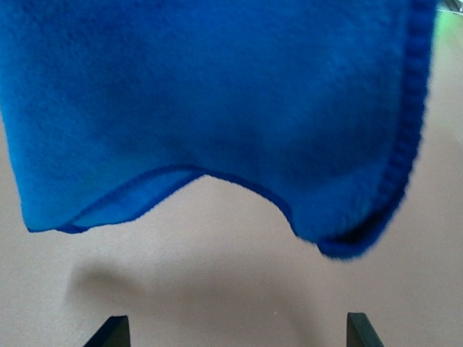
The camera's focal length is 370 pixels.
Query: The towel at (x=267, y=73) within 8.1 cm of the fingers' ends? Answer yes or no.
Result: No.
